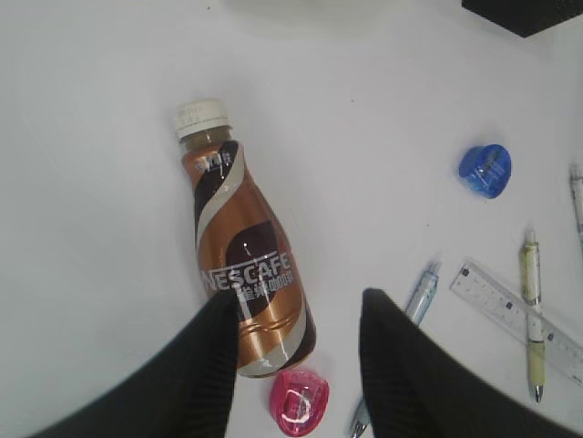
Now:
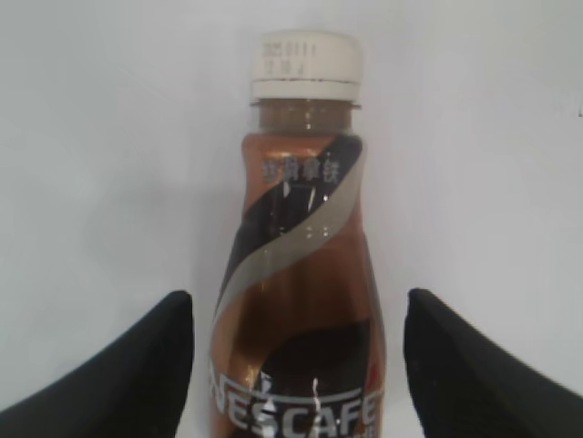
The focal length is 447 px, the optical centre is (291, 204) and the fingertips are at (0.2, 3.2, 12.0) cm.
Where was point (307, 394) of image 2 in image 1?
[250, 258]
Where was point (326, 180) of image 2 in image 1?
[226, 162]
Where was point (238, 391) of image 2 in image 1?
[219, 272]
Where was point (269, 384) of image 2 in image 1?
[231, 261]
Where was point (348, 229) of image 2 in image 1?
[245, 181]
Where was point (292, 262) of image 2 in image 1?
[222, 204]
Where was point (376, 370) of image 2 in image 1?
[282, 243]
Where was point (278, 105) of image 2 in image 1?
[192, 137]
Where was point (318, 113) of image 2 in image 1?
[212, 134]
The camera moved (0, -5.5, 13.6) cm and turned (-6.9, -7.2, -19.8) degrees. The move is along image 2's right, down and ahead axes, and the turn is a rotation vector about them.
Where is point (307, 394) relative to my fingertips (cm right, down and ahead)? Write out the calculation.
Same point in image 1: (250, 258)
Lens distortion: small
Without the rotation = (250, 258) rotated by (6.9, 7.2, 19.8) degrees = (299, 197)
Parallax in y = 197 − 394 = -197 px
Pixels from centre = 197 − 204 = -7 px
Depth = (focal length × move down − pixels from centre × move ahead) / parallax = (447 × (-5.5) − (-7) × 13.6) / (-197) = (-2458.5 − (-95.2)) / (-197) = -2363.3 / (-197) = 12.0 cm
Right of the camera = (x − centre x) × depth / focal length = (307 − 291) × 12.0 / 447 = 0.4 cm
Down from the camera = (y − centre y) × depth / focal length = (394 − 204) × 12.0 / 447 = 5.1 cm
From the fingertips = (right, down, depth) − fingertips = (0.4, 5.1, 12.0) − (0.2, 3.2, 12.0) = (0.2, 1.9, 0.0) cm
If I closed now, would that point be between the fingertips? maybe
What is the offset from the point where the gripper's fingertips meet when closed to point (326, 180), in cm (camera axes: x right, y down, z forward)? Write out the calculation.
Same point in image 1: (226, 162)
Lens distortion: small
Without the rotation = (226, 162) rotated by (6.9, 7.2, 19.8) degrees = (308, 98)
Parallax in y = 98 − 180 = -82 px
Pixels from centre = 98 − 204 = -106 px
Depth = (focal length × move down − pixels from centre × move ahead) / parallax = (447 × (-5.5) − (-106) × 13.6) / (-82) = (-2458.5 − (-1441.6)) / (-82) = -1016.9 / (-82) = 12.4 cm
Right of the camera = (x − centre x) × depth / focal length = (326 − 291) × 12.4 / 447 = 1.0 cm
Down from the camera = (y − centre y) × depth / focal length = (180 − 204) × 12.4 / 447 = -0.7 cm
From the fingertips = (right, down, depth) − fingertips = (1.0, -0.7, 12.4) − (0.2, 3.2, 12.0) = (0.8, -3.9, 0.4) cm
If I closed now, would that point be between the fingertips? no
